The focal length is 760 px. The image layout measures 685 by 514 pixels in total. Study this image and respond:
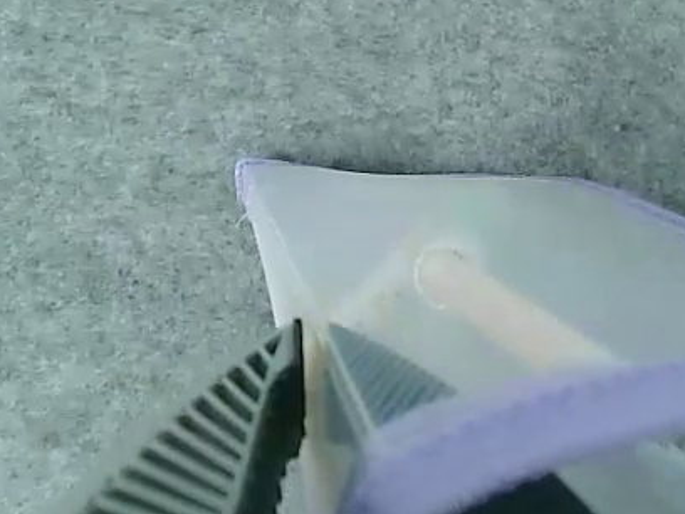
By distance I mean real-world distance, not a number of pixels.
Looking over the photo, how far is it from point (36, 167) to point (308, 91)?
10.7cm

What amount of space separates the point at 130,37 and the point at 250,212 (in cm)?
8.7

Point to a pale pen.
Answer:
(504, 311)

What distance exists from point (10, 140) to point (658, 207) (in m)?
0.246

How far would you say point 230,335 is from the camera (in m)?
0.282

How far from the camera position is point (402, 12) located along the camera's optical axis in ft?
0.981

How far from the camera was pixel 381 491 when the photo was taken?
0.305 ft

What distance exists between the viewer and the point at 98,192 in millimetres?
290

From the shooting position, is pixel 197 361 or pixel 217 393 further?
pixel 197 361

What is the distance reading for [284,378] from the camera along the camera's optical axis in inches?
5.06

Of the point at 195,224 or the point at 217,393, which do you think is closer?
the point at 217,393

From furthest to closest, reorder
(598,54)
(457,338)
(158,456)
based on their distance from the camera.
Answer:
(598,54) → (457,338) → (158,456)

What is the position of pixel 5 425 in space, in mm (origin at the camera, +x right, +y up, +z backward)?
(-120, -60, -279)

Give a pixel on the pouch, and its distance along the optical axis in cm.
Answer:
(573,254), 26.1 cm

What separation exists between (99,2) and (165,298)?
0.122m

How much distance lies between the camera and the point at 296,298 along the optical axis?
26.1 cm

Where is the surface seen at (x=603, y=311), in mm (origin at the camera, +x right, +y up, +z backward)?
(88, -18, -255)

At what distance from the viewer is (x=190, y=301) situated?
0.284m

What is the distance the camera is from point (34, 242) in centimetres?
28.8
